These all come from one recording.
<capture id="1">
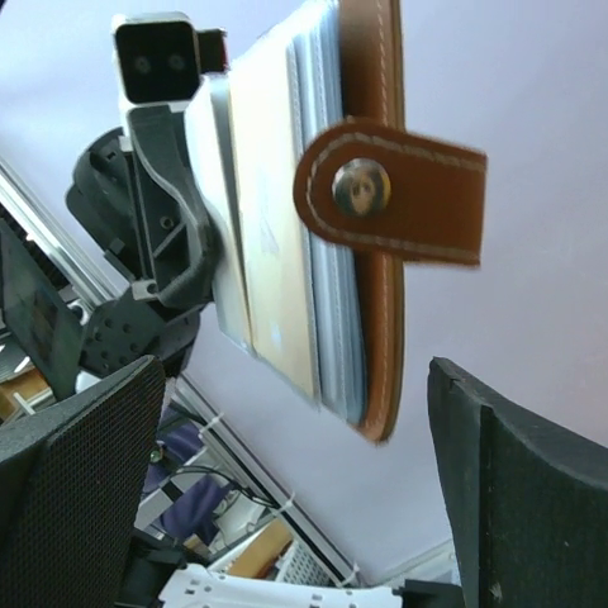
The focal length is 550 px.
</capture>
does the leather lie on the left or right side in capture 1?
Right.
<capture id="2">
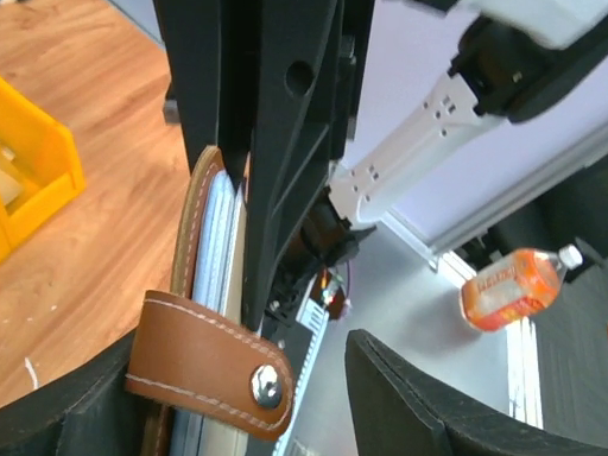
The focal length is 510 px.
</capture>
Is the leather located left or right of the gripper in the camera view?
Left.
